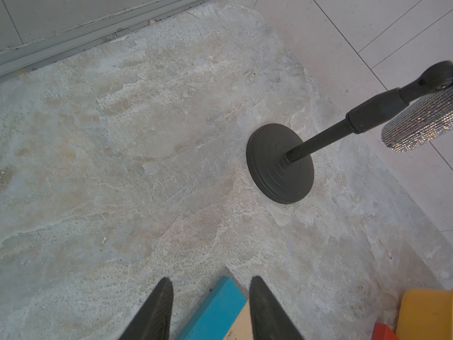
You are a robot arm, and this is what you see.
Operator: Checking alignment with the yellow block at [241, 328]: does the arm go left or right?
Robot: right
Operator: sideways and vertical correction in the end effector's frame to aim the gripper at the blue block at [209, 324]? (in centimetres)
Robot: 0.3 cm to the left; 11.1 cm down
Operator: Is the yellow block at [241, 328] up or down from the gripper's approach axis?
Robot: down
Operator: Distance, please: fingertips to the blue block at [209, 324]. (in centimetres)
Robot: around 11.8 cm
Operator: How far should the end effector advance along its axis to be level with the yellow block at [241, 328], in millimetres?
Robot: around 44 mm
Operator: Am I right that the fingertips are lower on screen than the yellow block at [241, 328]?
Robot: no
